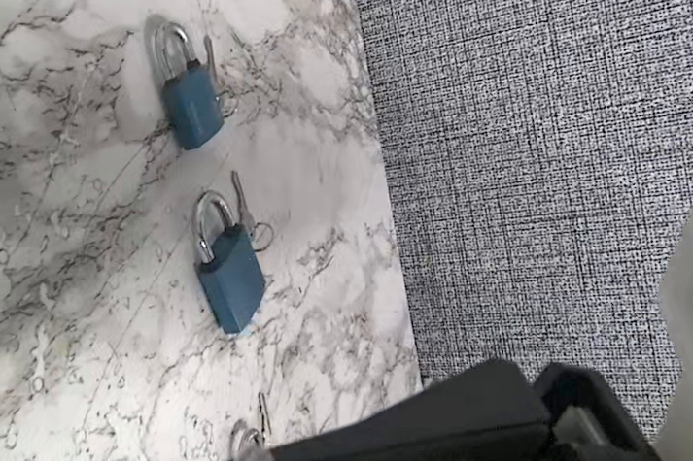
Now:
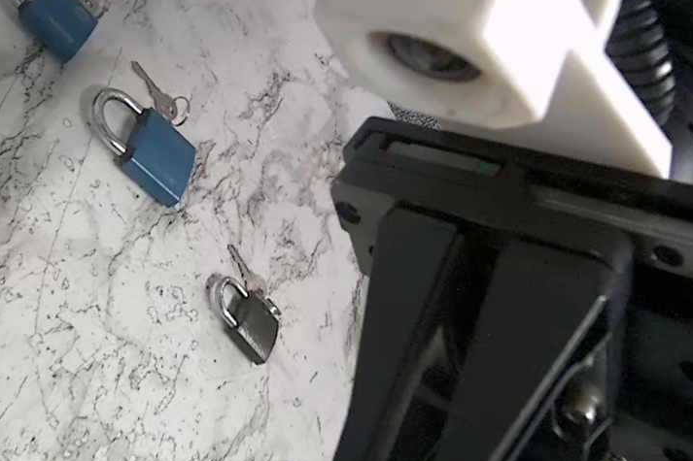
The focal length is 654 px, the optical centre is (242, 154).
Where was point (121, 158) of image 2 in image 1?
[204, 266]
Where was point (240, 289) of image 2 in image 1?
[258, 445]
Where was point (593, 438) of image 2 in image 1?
moved
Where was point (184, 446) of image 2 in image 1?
out of view
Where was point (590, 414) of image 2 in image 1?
moved
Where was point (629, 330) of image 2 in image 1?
moved
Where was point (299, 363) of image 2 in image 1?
out of view
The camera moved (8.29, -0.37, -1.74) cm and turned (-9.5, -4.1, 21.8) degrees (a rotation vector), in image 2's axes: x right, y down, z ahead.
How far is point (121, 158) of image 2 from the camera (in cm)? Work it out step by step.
Same point in image 1: (204, 266)
Lens distortion: small, but non-square pixels can throw off triangulation
Depth ≈ 36.8 cm
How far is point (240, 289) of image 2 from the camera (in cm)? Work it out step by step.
Same point in image 1: (258, 445)
Lens distortion: small, but non-square pixels can throw off triangulation
Depth ≈ 40.3 cm
